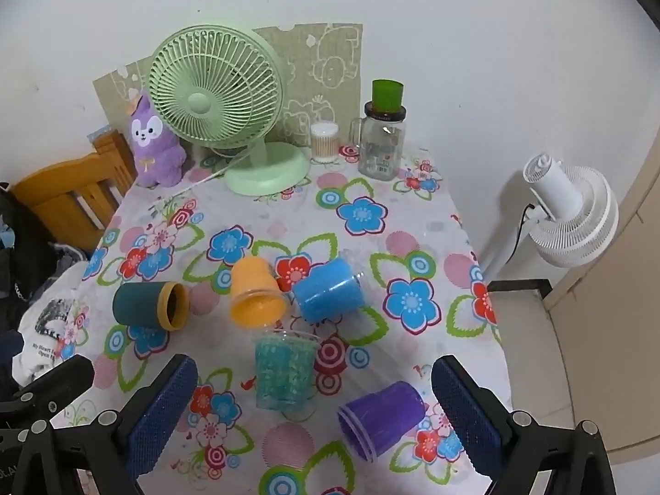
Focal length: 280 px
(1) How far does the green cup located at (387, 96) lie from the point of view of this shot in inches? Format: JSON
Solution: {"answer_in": 14.9}
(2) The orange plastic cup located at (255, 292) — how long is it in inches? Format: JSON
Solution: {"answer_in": 3.6}
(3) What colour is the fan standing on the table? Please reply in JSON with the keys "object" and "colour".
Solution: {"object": "fan on the table", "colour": "light green"}
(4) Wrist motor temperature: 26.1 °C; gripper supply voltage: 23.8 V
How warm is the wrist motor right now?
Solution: The wrist motor is at 26.1 °C.
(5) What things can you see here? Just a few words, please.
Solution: Cups, two fans, plush toy, glass jar, flowery tablecloth, gripper
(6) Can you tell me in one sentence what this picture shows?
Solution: A gripper reaches over a table with a flowery cloth, where several cups lie about in front of a fan, a plush toy and a glass jar.
